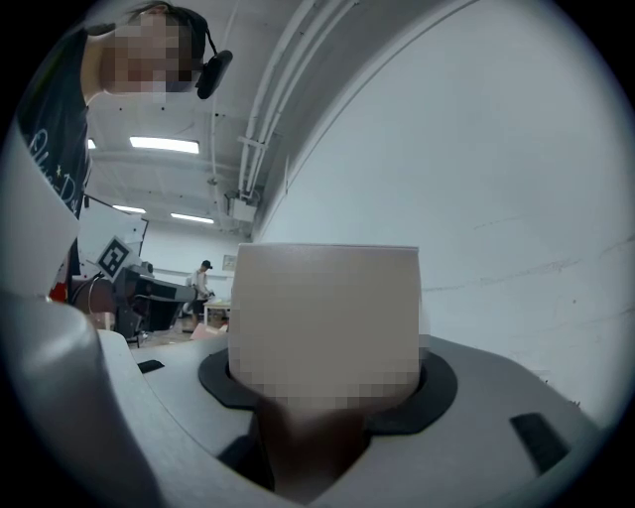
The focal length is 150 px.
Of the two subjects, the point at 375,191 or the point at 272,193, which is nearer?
the point at 375,191

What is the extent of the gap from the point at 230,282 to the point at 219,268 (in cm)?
57.4

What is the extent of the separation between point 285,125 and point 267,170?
1016 mm

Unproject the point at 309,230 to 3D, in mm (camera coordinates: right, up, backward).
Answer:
(-79, 137, -926)

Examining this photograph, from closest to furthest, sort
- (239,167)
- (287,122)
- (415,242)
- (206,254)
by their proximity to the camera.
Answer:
(415,242)
(287,122)
(239,167)
(206,254)

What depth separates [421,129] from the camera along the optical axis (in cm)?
33.0

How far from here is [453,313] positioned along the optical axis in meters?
0.241

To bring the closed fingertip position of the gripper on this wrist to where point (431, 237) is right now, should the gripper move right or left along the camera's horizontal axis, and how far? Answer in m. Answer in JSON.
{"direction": "right", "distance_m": 0.269}

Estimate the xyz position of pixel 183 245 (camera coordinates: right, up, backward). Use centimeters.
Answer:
(-434.2, 22.3, -370.6)

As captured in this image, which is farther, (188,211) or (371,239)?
(188,211)

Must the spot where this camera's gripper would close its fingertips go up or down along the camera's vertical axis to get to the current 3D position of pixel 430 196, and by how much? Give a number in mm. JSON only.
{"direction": "up", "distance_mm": 194}

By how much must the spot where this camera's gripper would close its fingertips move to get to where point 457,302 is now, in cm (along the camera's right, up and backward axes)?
(28.8, -4.9, -13.2)

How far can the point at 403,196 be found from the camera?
0.390 meters

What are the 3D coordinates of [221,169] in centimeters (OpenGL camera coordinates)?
(-198.4, 166.0, -242.7)

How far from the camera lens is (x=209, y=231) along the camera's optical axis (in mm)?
4212

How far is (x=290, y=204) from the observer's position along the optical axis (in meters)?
1.379

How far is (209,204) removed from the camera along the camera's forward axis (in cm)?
343.0

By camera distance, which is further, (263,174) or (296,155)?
(263,174)

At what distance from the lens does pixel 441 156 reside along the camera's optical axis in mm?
287

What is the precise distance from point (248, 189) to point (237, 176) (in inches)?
32.64

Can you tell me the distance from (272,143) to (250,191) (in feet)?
3.048

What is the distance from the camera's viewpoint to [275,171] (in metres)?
2.381

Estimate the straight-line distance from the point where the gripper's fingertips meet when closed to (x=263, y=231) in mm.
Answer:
2865

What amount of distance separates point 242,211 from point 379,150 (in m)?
3.317

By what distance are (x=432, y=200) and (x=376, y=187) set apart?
0.213 m

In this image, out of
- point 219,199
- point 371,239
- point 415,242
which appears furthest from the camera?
point 219,199

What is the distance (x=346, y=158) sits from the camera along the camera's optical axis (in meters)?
0.664
